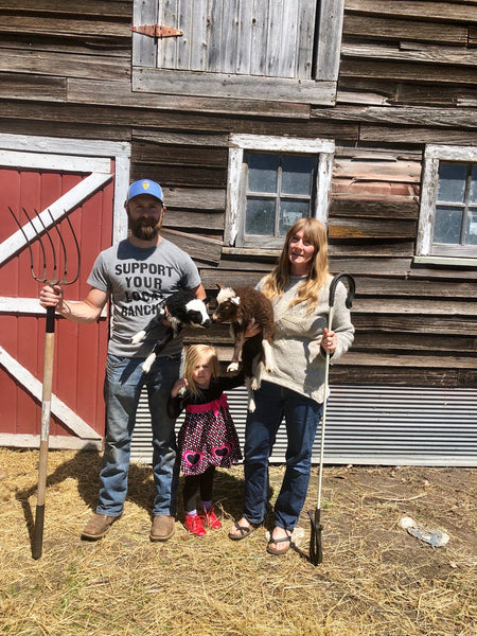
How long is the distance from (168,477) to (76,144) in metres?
2.94

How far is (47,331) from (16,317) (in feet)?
5.85

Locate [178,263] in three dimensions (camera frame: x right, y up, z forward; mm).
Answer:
(-395, 360, 3477)

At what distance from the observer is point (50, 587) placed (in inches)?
120

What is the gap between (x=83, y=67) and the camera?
4.56 metres

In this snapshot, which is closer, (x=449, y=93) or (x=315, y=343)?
(x=315, y=343)

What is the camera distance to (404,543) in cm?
383

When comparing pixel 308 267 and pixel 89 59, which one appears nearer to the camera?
pixel 308 267

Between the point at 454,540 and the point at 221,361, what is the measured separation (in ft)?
7.80

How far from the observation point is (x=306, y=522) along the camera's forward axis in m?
4.05

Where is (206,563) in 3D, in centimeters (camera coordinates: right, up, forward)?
(-21, -156, 336)

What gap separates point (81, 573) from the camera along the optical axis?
320 centimetres

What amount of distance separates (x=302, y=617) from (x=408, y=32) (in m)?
4.71

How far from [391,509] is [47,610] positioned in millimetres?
2734

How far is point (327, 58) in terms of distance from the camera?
4691mm

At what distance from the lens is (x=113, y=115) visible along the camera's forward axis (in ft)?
15.2

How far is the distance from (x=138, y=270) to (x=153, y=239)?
23 centimetres

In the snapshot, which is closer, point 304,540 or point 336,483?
point 304,540

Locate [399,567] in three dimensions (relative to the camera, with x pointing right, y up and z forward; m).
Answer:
(1.07, -1.66, 3.50)

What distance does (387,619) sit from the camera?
117 inches

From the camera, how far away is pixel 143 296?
11.2 feet
